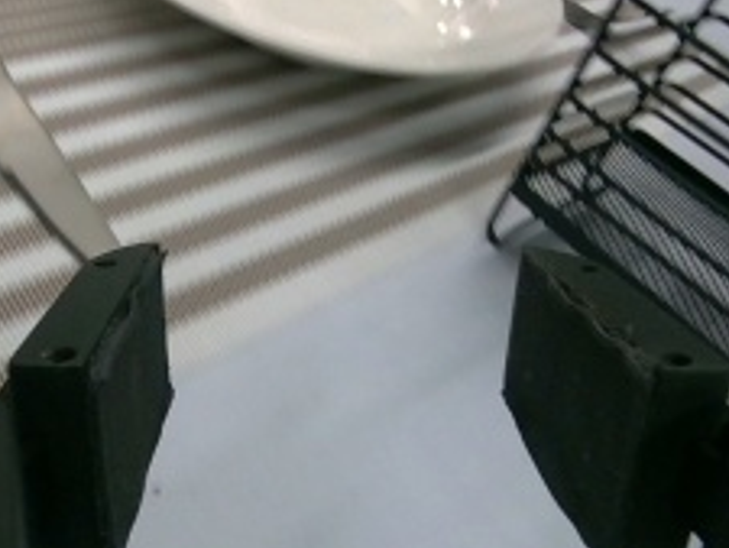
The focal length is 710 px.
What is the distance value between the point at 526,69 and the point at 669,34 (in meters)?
0.13

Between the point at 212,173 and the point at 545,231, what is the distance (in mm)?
125

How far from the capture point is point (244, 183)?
9.63 inches

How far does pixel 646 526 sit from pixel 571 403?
0.02 metres

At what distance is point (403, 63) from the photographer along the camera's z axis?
0.26 m

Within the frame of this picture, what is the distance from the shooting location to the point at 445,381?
0.21 metres

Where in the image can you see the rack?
(727, 134)

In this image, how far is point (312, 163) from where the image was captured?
261mm

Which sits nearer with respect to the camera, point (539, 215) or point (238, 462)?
point (238, 462)

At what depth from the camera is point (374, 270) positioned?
0.761 feet

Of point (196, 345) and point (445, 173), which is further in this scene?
point (445, 173)

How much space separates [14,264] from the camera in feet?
0.64

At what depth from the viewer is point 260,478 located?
0.17 meters

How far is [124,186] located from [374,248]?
85mm

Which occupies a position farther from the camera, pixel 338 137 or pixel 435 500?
pixel 338 137

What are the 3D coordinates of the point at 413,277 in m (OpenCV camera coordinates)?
(0.015, 0.001, 0.235)

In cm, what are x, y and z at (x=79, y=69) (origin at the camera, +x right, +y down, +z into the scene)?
(-10.9, -7.8, 26.3)

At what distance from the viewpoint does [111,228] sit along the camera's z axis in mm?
213
